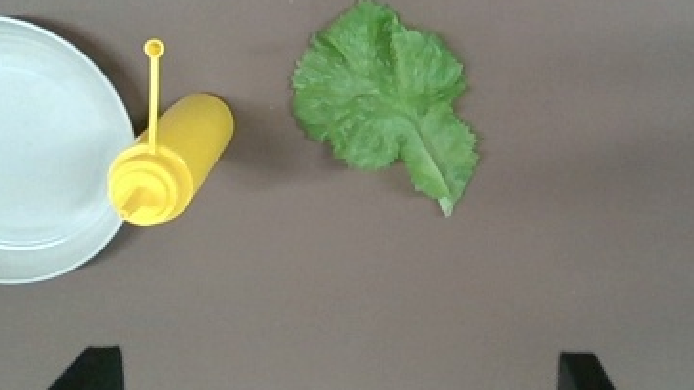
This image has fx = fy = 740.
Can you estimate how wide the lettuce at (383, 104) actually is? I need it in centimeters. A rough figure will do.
15 cm or so.
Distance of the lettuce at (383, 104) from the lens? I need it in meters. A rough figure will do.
The camera is 0.54 m from the lettuce at (383, 104).
